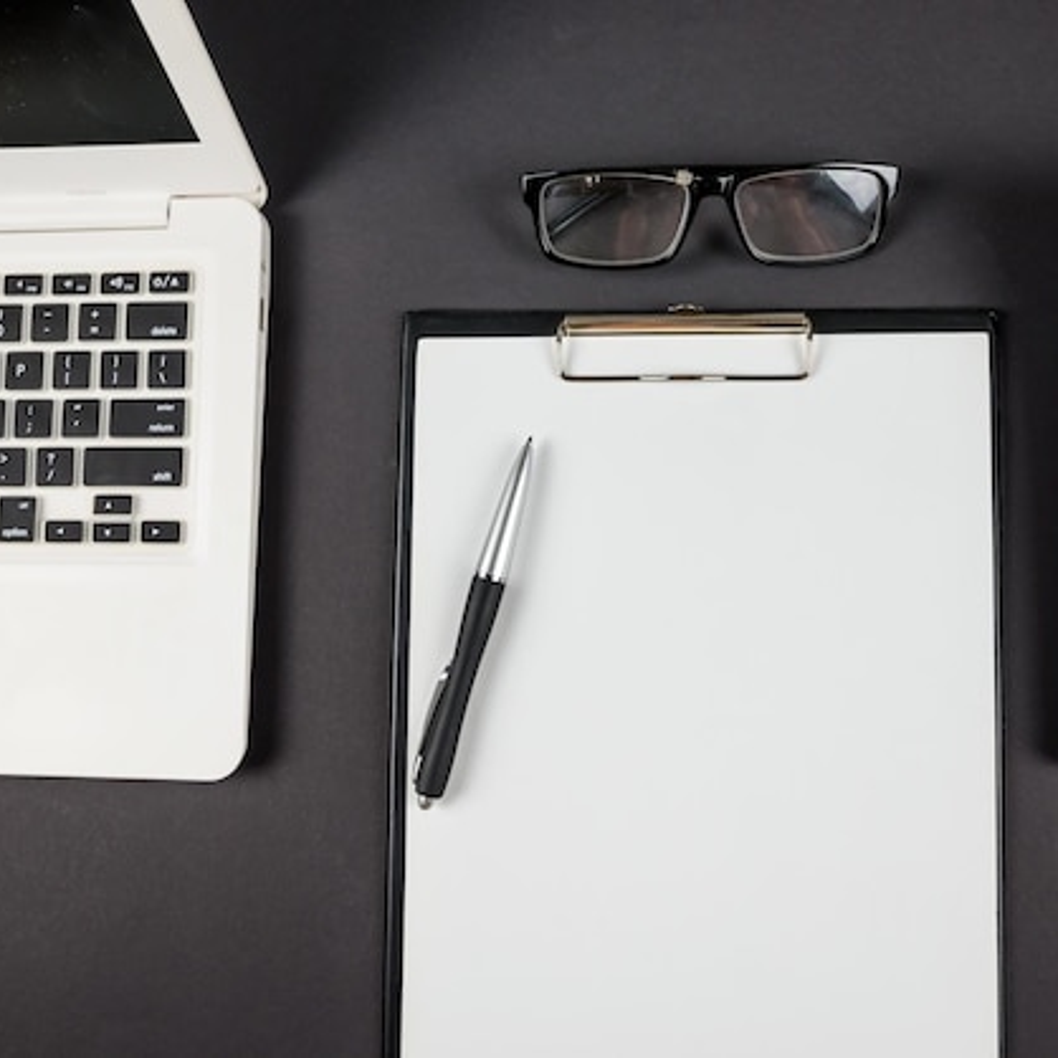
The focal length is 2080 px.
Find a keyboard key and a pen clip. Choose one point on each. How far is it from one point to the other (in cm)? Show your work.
Keyboard key: pixel (132, 466), depth ≈ 77.1 cm
Pen clip: pixel (431, 717), depth ≈ 77.2 cm
Gap across the image ≈ 14.4 cm
Depth gap = 77.2 - 77.1 = 0.1 cm
Straight-line distance = √(gap across the image² + depth gap²) = √(14.4² + 0.1²) = 14.4 cm
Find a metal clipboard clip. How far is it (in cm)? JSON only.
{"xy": [687, 348], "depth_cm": 78.8}
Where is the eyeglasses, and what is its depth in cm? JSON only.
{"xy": [674, 196], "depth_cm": 78.4}
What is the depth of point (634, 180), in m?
0.782
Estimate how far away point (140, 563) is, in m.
0.772
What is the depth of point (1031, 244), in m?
0.796
